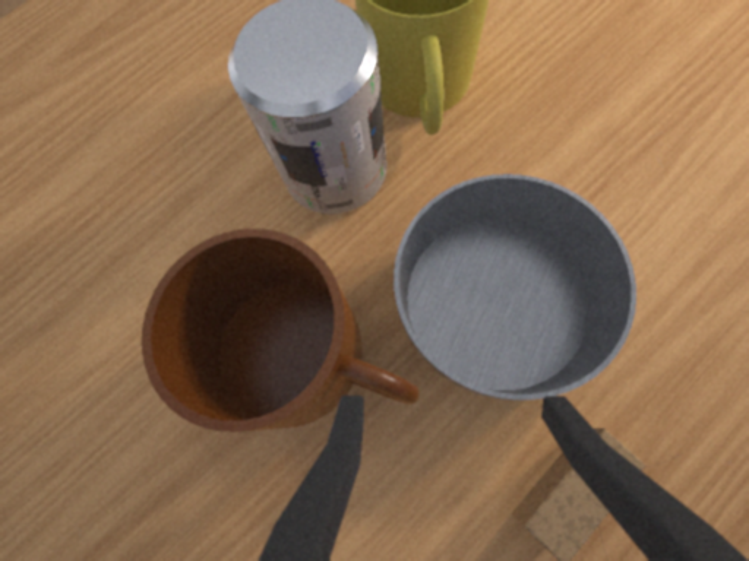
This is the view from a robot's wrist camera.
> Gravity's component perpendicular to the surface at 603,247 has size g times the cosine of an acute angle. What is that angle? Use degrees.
87 degrees
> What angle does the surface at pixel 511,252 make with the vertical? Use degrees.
90 degrees
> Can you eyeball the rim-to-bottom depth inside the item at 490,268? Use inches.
1.7 in
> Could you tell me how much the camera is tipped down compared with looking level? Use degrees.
72 degrees
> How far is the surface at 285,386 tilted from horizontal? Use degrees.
0 degrees
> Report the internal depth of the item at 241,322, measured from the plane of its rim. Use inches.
3.0 in
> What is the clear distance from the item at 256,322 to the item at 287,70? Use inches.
1.9 in
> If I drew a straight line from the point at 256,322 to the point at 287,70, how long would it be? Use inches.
5.9 in
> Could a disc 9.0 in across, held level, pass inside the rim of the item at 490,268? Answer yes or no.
no
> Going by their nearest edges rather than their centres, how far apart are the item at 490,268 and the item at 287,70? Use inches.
1.8 in
